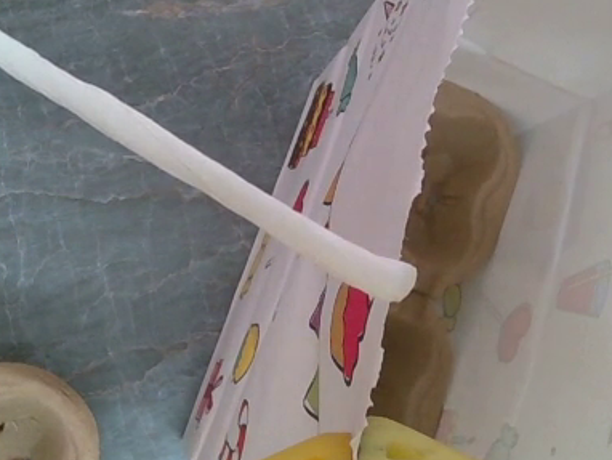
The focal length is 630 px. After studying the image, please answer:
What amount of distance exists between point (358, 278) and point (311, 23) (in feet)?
0.975

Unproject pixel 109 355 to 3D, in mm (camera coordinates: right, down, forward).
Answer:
(-97, 62, 321)

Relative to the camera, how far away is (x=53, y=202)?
0.322 metres

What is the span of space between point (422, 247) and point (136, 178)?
0.152 metres

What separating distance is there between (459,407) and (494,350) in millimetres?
33

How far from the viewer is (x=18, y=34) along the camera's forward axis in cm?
32.6

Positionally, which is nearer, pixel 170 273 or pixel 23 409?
pixel 23 409

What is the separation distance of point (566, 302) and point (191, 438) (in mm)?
184

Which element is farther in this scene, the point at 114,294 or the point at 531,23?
the point at 114,294

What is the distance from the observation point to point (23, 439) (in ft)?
0.928

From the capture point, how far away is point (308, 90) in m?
0.363

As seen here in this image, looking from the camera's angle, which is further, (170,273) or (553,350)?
(170,273)

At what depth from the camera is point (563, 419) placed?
9.19 inches

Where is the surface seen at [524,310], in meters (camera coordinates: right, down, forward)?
(0.098, 0.036, 0.276)

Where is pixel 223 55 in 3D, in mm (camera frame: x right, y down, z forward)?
(-45, -97, 353)

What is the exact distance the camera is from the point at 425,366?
0.312 metres

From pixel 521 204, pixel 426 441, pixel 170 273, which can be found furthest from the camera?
pixel 170 273

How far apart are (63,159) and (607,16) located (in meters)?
0.261

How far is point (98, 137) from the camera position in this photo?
0.330m

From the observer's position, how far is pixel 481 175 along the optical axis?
12.65 inches

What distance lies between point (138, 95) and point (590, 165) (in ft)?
0.749

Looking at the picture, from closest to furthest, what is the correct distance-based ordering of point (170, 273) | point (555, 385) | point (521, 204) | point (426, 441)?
1. point (426, 441)
2. point (555, 385)
3. point (521, 204)
4. point (170, 273)

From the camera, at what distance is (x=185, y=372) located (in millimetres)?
329
